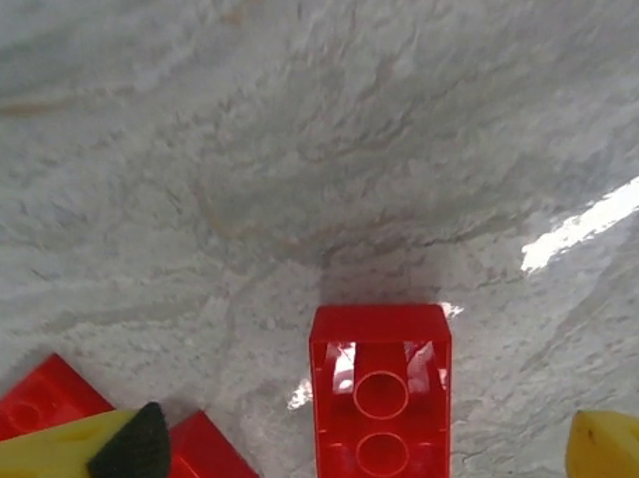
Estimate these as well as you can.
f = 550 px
Which would survive longer if the image were gradually cropped from the left: the red lego at x=381, y=358 or the long red plastic brick at x=51, y=397? Answer in JSON. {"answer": "the red lego"}
Would an arrow drawn from the gripper pointing away from the long red plastic brick at x=51, y=397 aim to the right or left? Answer in JSON. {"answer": "right"}
